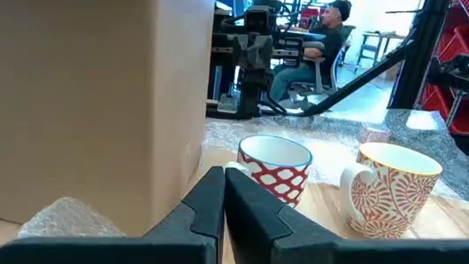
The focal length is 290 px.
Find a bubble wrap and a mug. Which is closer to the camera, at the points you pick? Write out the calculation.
Bubble wrap: at (333, 135), depth ≈ 66.2 cm
Mug: at (388, 182), depth ≈ 31.4 cm
Depths: 31.4 < 66.2
Closer to the camera: mug
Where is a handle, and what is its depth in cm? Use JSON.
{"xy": [356, 169], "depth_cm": 33.4}
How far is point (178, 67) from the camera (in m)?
0.283
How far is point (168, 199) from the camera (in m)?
0.312
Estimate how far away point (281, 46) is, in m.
0.550
